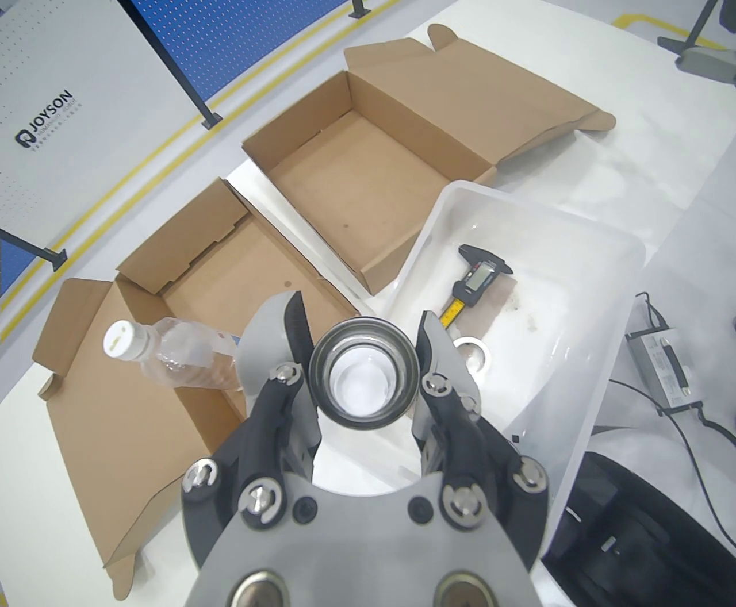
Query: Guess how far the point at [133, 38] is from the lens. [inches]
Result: Maybe 54.0 inches.
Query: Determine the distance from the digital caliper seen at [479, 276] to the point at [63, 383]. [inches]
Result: approx 25.9 inches
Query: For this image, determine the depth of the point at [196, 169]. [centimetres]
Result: About 179.5 centimetres.
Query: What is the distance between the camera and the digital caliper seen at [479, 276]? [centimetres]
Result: It's roughly 33.6 centimetres from the lens.
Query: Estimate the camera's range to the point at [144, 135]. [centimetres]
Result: The depth is 174.6 centimetres.
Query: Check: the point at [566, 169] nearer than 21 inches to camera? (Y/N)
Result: Y
